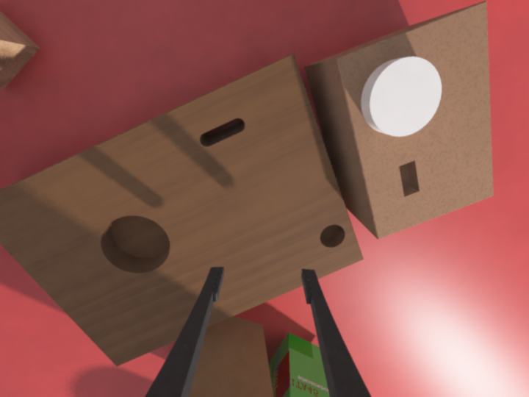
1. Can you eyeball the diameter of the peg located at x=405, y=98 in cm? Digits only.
3
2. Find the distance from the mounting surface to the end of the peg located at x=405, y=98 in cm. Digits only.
1
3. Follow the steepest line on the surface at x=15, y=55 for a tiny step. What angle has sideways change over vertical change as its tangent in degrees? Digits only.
0
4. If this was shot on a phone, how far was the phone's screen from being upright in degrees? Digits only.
68
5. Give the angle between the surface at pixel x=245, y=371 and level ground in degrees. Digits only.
90
